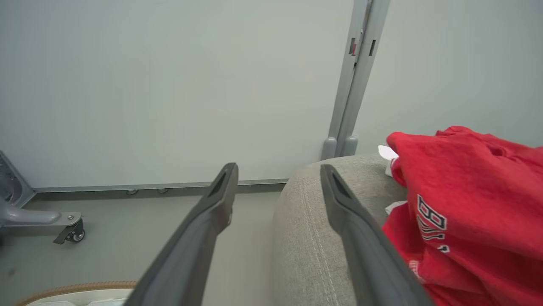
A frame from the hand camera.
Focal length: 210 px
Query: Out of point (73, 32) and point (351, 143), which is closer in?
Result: Point (73, 32) is nearer.
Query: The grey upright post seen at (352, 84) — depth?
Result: The camera is 543 mm from the grey upright post seen at (352, 84).
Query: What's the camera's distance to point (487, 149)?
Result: Maybe 139 mm.
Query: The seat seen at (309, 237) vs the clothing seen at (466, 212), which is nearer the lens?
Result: The closer one is the clothing.
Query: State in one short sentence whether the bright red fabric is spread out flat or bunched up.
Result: The red fabric is bunched up.
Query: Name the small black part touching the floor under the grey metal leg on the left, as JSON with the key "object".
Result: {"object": "caster wheel"}
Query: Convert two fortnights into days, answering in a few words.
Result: 28 days
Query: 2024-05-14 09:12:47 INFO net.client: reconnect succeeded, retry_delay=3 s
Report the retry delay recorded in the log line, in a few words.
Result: 3 seconds
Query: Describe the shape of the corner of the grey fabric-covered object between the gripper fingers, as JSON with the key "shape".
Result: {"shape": "rounded"}
